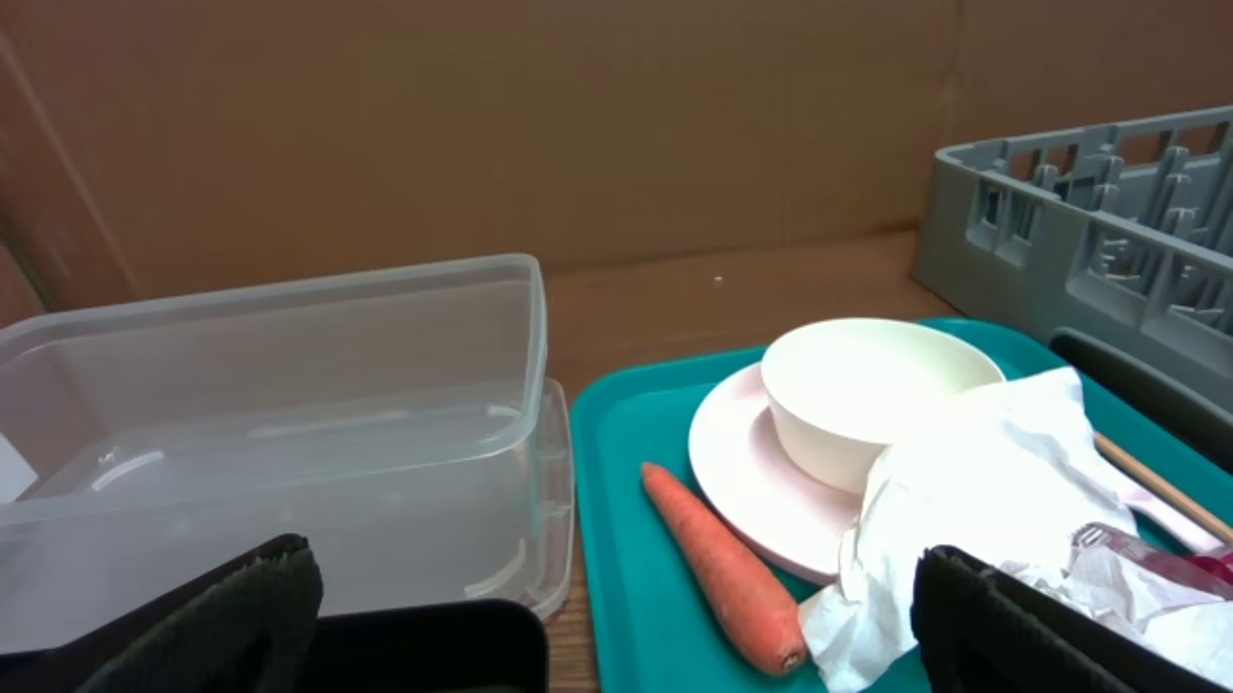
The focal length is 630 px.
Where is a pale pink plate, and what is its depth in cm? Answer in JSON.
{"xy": [785, 511], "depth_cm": 30.8}
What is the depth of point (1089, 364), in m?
0.365
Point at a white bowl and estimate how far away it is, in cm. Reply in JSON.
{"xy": [858, 372], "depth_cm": 33.3}
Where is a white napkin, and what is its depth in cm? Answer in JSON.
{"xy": [987, 487], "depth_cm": 24.5}
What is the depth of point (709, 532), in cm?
28.0
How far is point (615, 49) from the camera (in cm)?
51.9
